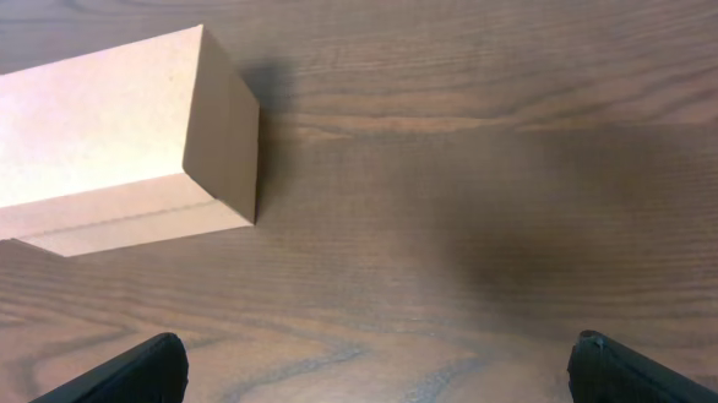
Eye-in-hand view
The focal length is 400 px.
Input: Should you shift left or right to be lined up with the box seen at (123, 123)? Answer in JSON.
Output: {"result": "left"}
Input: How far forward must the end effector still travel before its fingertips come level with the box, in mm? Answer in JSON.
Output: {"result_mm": 206}
